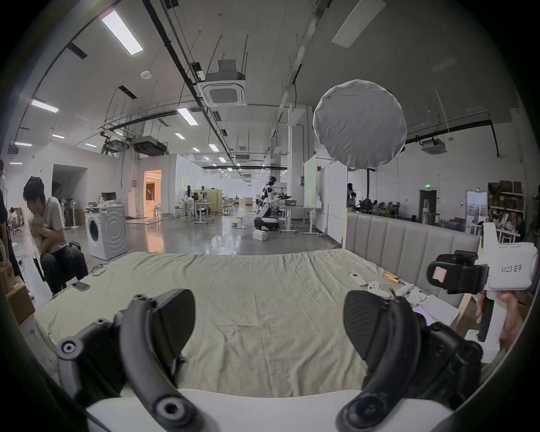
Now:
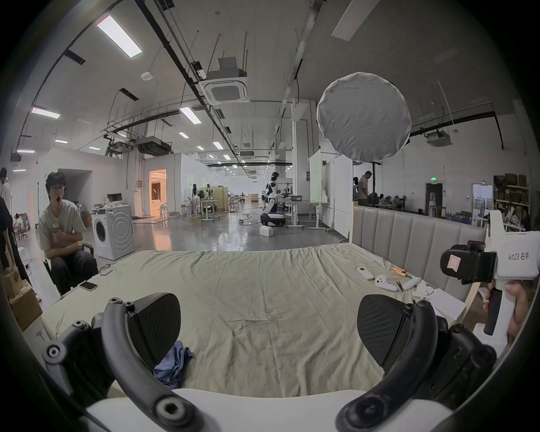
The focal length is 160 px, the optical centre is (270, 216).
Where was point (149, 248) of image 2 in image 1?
[142, 249]
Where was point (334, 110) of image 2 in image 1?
[331, 117]
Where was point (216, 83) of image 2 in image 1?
[215, 85]
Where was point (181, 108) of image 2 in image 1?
[179, 109]
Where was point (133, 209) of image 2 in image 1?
[127, 209]
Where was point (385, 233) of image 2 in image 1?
[378, 240]
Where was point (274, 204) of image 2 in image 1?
[268, 209]
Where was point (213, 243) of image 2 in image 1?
[206, 246]
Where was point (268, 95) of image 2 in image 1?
[266, 99]
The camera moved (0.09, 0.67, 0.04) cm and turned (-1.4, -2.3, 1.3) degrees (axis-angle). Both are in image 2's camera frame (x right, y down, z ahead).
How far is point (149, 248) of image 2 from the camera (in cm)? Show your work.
In image 1: (142, 249)
Lens distortion: too large to triangulate
Depth by eye: about 266.3 cm
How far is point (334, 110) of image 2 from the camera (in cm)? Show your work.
In image 1: (331, 117)
Lens distortion: too large to triangulate
Depth by eye: about 109.9 cm
